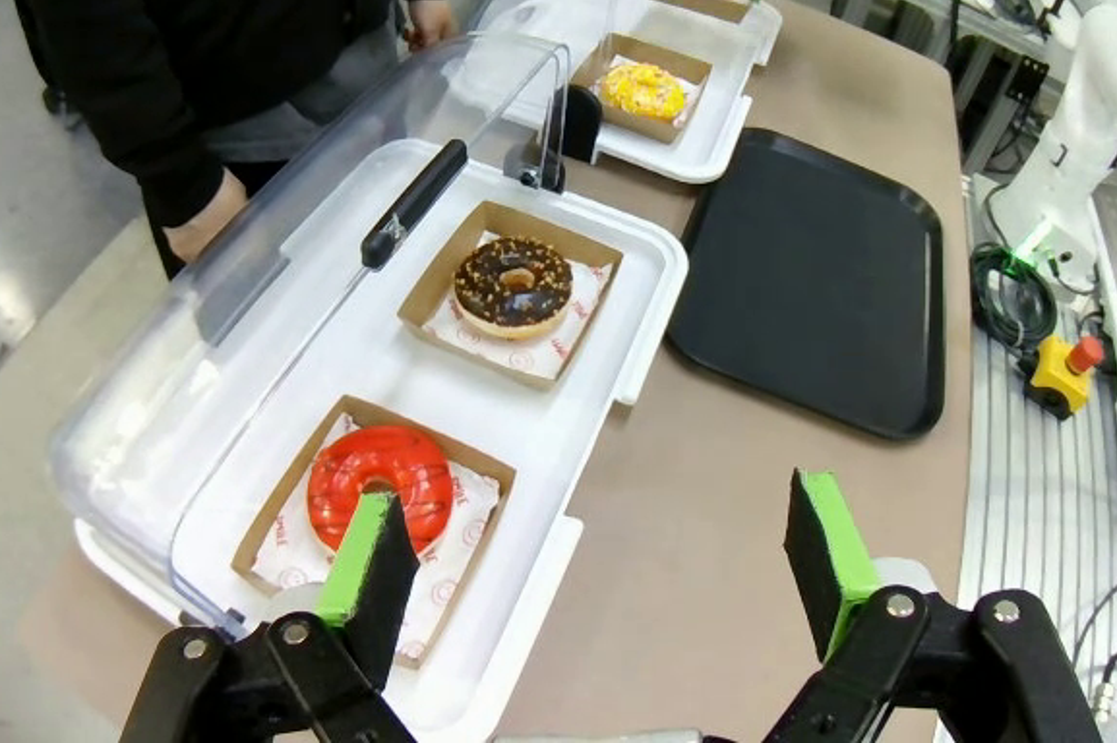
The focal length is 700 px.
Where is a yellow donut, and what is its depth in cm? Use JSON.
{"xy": [647, 89], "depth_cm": 70.6}
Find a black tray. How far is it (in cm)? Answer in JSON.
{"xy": [812, 298], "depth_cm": 60.5}
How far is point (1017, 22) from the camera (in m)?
1.18
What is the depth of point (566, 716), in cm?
37.2
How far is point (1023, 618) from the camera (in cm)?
8.9
